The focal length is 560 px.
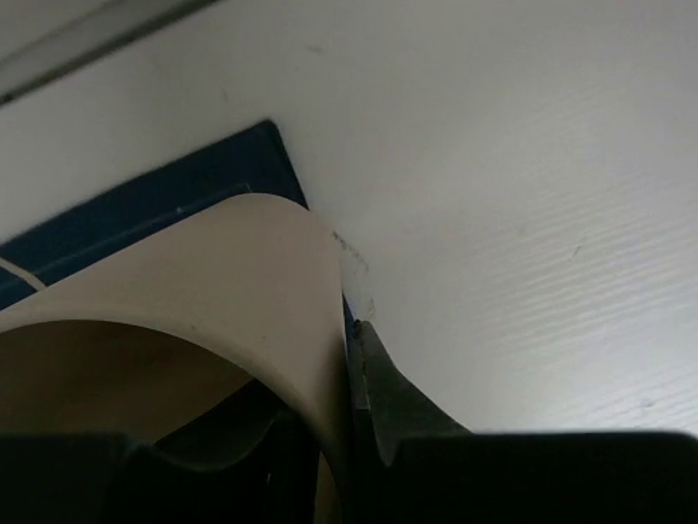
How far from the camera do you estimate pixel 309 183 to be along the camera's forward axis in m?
0.253

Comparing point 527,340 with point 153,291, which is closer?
point 153,291

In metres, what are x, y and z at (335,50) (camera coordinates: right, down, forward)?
(-0.006, -0.093, 0.245)

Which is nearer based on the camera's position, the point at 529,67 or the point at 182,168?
the point at 529,67

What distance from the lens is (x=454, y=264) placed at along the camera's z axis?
0.814 ft

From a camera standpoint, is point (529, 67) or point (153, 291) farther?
point (529, 67)

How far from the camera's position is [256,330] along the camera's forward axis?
0.098m

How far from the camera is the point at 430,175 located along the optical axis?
0.245 meters

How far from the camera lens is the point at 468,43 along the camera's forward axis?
0.237m

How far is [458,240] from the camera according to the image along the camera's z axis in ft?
0.809

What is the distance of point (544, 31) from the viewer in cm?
23.2

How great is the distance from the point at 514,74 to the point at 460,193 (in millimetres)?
55

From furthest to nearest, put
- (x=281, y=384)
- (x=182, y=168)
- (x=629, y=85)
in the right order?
1. (x=182, y=168)
2. (x=629, y=85)
3. (x=281, y=384)

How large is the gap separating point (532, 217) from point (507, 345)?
0.189 ft

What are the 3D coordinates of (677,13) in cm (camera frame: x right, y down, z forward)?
(13.4, -10.1, 22.4)

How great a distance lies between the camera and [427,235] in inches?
9.77

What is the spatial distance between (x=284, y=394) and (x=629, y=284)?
197 millimetres

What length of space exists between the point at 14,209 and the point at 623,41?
0.945 ft

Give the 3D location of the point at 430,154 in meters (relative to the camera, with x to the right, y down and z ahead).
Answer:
(0.036, -0.047, 0.244)

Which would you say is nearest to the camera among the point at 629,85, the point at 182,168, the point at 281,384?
the point at 281,384

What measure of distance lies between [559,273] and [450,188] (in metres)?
0.060

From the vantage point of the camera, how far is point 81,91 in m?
0.263
